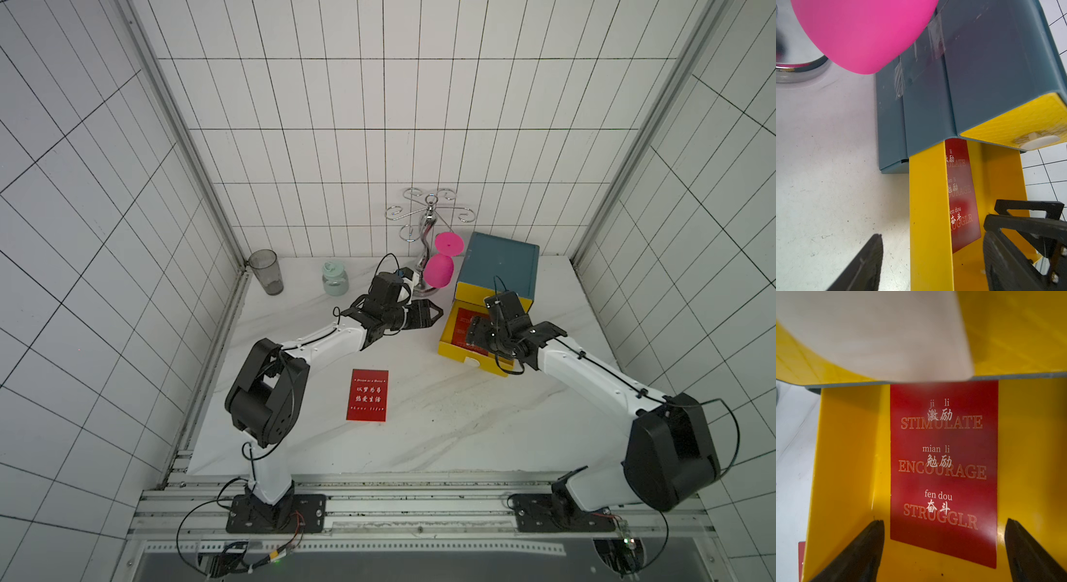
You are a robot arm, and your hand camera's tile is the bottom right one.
Quick one: gripper-relative move to the flat red rectangular postcard at (945,467), all three components, in centimeters? Roughly is fine. Positive means left and up and forward. -> +0, +0, +5
